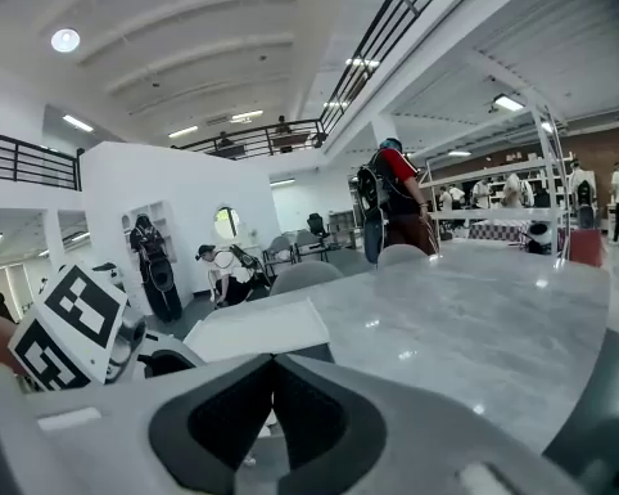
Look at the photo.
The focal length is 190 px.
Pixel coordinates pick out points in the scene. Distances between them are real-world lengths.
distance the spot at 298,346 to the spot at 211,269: 294.2 centimeters.
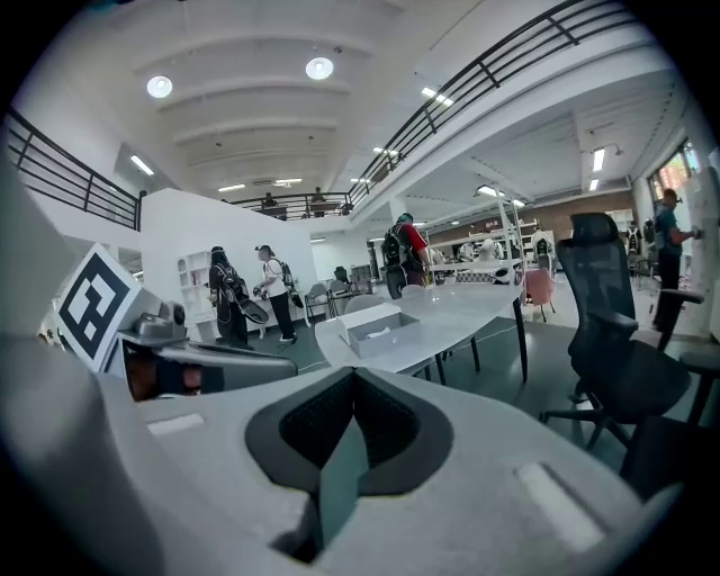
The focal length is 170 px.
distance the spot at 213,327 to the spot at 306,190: 554.0 centimeters.
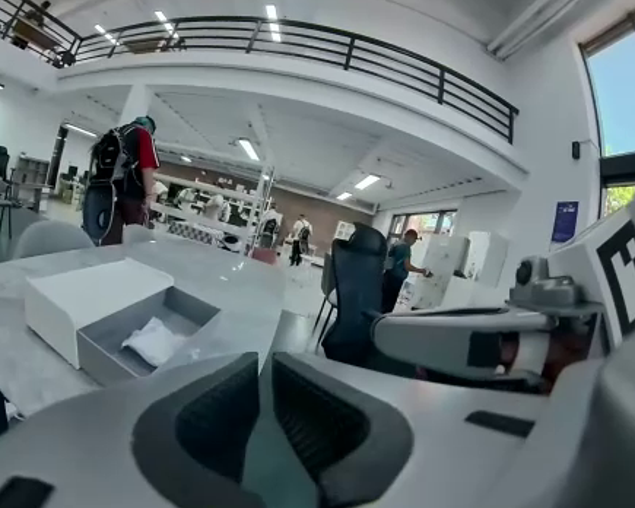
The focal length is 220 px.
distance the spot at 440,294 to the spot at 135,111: 491.7 centimeters.
